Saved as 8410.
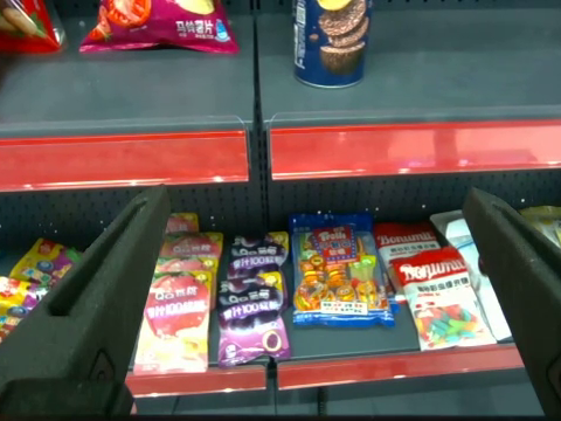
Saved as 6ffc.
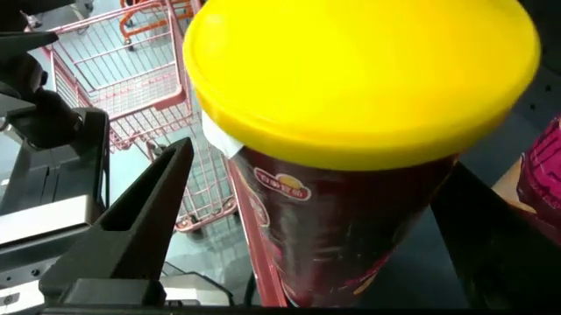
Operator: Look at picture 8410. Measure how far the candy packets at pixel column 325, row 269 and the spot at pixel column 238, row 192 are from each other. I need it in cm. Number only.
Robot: 22.5
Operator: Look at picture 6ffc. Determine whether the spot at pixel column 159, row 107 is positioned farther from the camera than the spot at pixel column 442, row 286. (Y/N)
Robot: Y
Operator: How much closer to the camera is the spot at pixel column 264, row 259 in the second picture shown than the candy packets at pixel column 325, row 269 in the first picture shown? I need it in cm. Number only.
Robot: 40.3
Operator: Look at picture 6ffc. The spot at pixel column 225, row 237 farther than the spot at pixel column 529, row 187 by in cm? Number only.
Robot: 107.8
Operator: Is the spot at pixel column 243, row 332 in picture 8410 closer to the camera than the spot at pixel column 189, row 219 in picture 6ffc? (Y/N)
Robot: Y
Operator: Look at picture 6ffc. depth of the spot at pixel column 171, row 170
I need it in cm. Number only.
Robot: 10.1
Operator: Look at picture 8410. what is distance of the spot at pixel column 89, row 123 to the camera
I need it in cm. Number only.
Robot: 29.9
